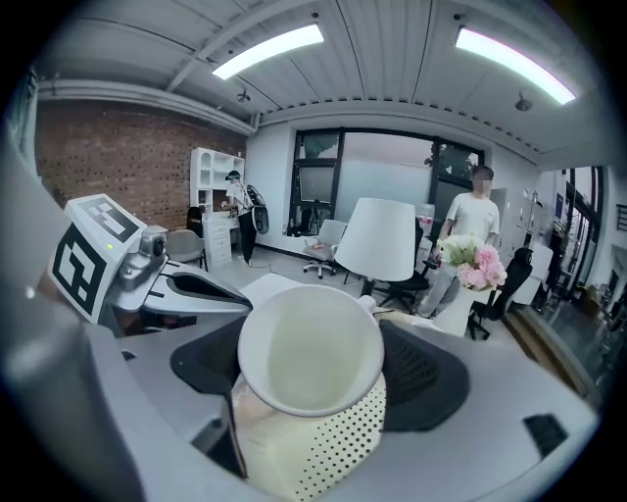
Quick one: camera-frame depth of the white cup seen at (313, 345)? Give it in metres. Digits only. 0.08
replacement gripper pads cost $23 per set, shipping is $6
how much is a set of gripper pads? $23
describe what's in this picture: A fisheye view from a gripper with a white cup between its jaws, with a white lampshade, pink and white flowers, and two people standing in a room behind.
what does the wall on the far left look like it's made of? It looks like it's made of reddish-brown brick.
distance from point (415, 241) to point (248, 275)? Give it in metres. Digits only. 2.35
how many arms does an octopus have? eight
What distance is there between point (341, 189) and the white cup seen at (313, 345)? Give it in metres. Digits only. 2.82
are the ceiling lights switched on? yes, they're on
